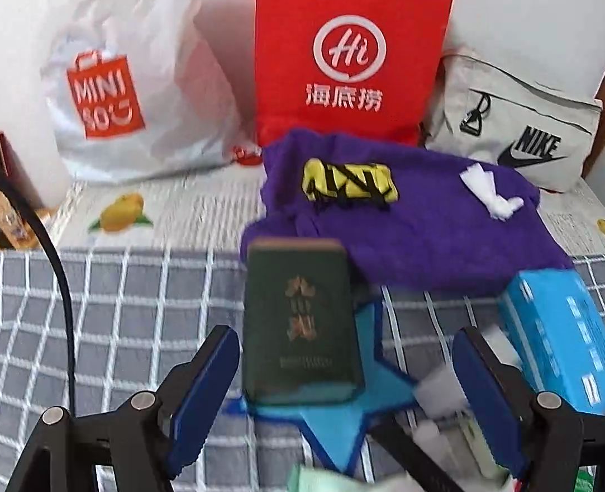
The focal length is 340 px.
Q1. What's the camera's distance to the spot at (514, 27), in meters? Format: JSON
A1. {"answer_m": 0.418}

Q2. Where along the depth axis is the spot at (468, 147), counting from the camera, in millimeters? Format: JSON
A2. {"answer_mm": 432}

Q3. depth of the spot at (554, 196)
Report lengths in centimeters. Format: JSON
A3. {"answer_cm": 46.4}

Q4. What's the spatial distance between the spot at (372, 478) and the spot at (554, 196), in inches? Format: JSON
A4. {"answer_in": 20.6}

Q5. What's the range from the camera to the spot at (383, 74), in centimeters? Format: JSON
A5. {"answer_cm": 37.4}

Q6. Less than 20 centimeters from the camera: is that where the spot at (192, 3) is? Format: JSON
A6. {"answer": false}

